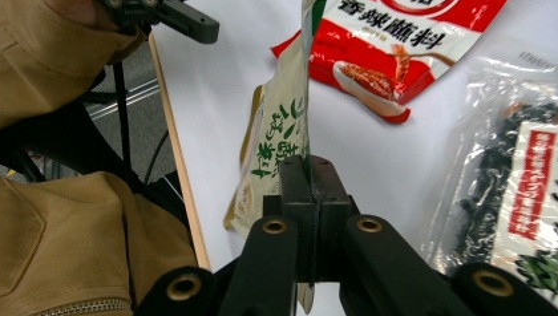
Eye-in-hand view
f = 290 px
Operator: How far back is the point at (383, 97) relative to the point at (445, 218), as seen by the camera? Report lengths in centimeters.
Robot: 4.1 centimeters
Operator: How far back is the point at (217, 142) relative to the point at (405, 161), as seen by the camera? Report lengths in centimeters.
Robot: 4.6 centimeters
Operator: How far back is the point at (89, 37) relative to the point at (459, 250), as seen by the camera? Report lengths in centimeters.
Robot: 8.1 centimeters
